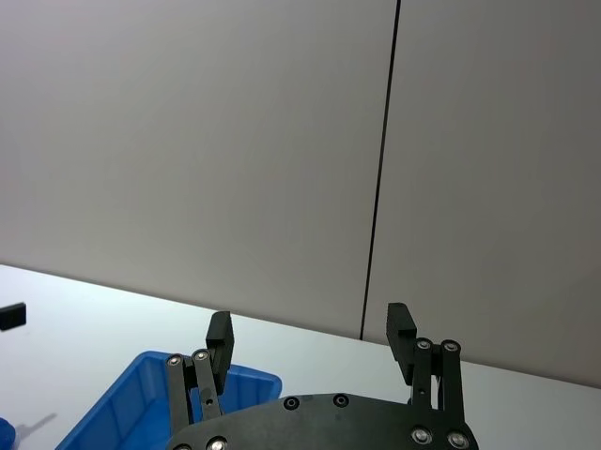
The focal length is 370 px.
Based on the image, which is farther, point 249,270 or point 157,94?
point 249,270

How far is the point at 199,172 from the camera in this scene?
1.831 feet

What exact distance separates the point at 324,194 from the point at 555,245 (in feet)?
0.95

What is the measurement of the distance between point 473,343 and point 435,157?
27.7 centimetres

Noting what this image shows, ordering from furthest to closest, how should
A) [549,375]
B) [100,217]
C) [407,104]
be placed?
1. [100,217]
2. [549,375]
3. [407,104]

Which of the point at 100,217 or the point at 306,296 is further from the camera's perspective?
the point at 100,217

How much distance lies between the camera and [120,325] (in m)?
0.60

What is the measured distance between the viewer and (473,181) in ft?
1.46

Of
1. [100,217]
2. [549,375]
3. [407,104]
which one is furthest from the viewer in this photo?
[100,217]

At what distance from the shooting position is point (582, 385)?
0.49 meters

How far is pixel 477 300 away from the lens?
0.50 meters

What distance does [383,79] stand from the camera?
17.13 inches

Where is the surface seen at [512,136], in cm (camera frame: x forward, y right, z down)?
(41.5, 24.2, -10.1)

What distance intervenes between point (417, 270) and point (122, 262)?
51.5 cm

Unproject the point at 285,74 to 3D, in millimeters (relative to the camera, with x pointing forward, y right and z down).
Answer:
(467, -16, -192)

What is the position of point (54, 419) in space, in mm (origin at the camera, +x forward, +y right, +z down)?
(454, -302, 241)

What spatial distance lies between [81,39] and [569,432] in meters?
0.82

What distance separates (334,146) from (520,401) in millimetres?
403

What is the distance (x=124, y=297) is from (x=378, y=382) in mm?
463

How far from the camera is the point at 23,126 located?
0.62m

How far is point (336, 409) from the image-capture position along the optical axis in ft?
0.36

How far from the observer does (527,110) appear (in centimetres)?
40.1

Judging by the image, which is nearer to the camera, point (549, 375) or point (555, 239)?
point (555, 239)
